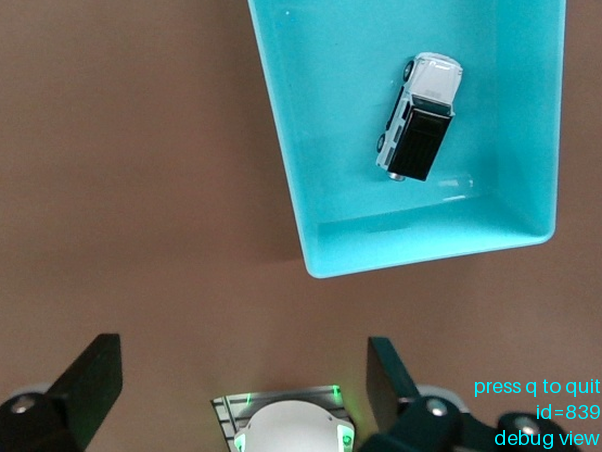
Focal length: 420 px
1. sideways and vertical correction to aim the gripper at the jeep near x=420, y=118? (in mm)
right: 155 / up: 104
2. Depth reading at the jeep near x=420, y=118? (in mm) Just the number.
411
